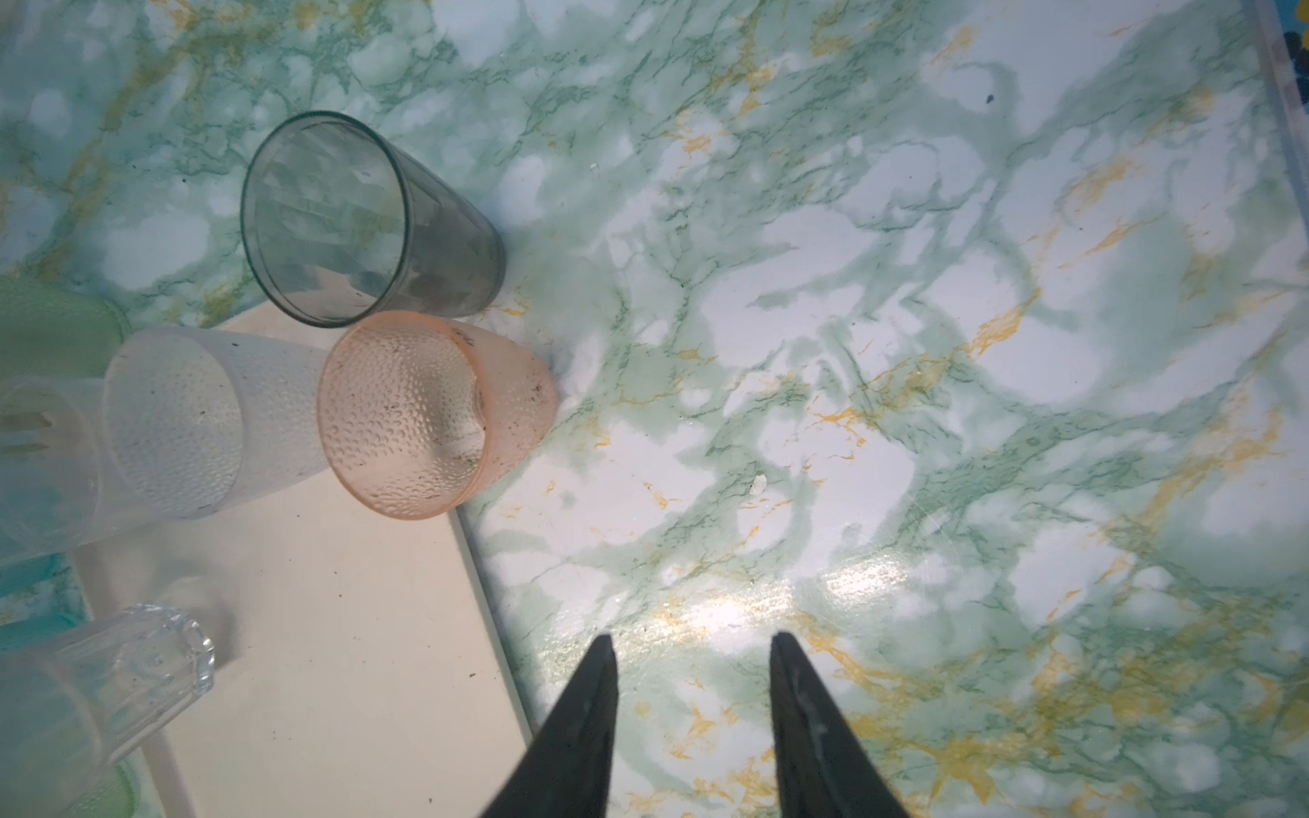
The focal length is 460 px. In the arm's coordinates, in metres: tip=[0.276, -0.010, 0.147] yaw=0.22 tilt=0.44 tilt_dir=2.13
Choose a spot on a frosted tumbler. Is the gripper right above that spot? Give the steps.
Frosted tumbler: at (397, 410)
Spot straight below the gripper: (727, 488)
Error right in the image ≈ -0.148 m
Error up in the image ≈ 0.038 m
Image right, in the arm's axes = (cos(yaw), sin(yaw)) = (cos(0.22), sin(0.22)) = (0.976, 0.218)
Image up, in the arm's axes = (-sin(yaw), cos(yaw)) = (-0.218, 0.976)
Move = error right · image right + error up · image up = -0.148 · (0.976, 0.218) + 0.038 · (-0.218, 0.976) = (-0.153, 0.005) m
New position = tip + move = (0.276, -0.010) + (-0.153, 0.005) = (0.123, -0.005) m
Length of the move = √((-0.153)² + 0.005²) = 0.153 m
Lined up (within 0.02 m)? 0.153 ≥ 0.02, so no
